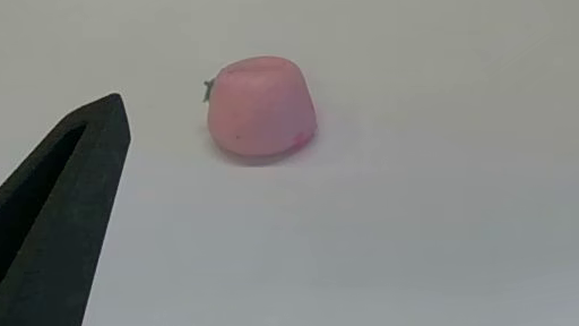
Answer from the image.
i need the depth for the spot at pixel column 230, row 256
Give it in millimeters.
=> around 389 mm
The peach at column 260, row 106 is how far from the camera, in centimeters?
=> around 42.6 cm
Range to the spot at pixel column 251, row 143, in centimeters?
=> around 43.4 cm
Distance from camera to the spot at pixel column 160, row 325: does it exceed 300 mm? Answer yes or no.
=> yes
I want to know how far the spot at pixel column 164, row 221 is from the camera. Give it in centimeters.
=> around 40.9 cm
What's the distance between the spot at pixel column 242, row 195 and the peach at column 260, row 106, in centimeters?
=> around 5.2 cm
